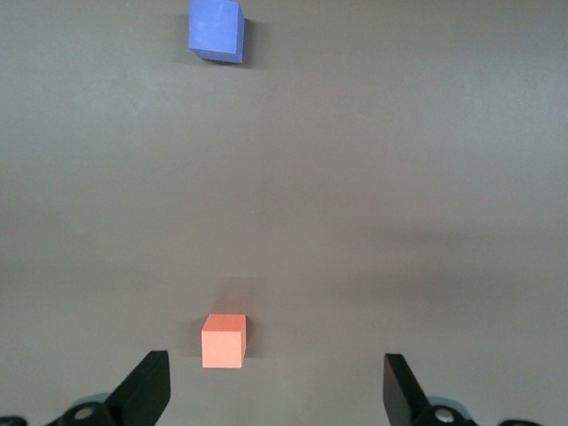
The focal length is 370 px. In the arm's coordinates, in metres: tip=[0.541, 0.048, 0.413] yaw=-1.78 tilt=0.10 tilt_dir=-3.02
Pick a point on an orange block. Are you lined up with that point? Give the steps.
Orange block: at (224, 330)
Spot straight below the gripper: (285, 210)
Offset right in the picture ≈ -0.097 m
Offset up in the picture ≈ -0.178 m
Picture right, in the arm's axes = (cos(yaw), sin(yaw)) = (cos(-1.78), sin(-1.78)) = (-0.208, -0.978)
Picture up, in the arm's axes = (-sin(yaw), cos(yaw)) = (0.978, -0.208)
Move = offset right × picture right + offset up × picture up = -0.097 × (-0.208, -0.978) + (-0.178) × (0.978, -0.208) = (-0.154, 0.132) m
Goal = tip + move = (0.541, 0.048) + (-0.154, 0.132) = (0.387, 0.180) m
Distance to move = √((-0.154)² + 0.132²) = 0.203 m
Lined up (within 0.02 m)? 0.203 ≥ 0.02, so no
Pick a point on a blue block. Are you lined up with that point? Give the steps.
Blue block: at (217, 28)
Spot straight below the gripper: (285, 210)
Offset right in the picture ≈ -0.080 m
Offset up in the picture ≈ 0.242 m
Picture right, in the arm's axes = (cos(yaw), sin(yaw)) = (cos(-1.78), sin(-1.78)) = (-0.208, -0.978)
Picture up, in the arm's axes = (-sin(yaw), cos(yaw)) = (0.978, -0.208)
Move = offset right × picture right + offset up × picture up = -0.080 × (-0.208, -0.978) + 0.242 × (0.978, -0.208) = (0.253, 0.028) m
Goal = tip + move = (0.541, 0.048) + (0.253, 0.028) = (0.794, 0.076) m
Distance to move = √(0.253² + 0.028²) = 0.255 m
Lined up (within 0.02 m)? 0.255 ≥ 0.02, so no
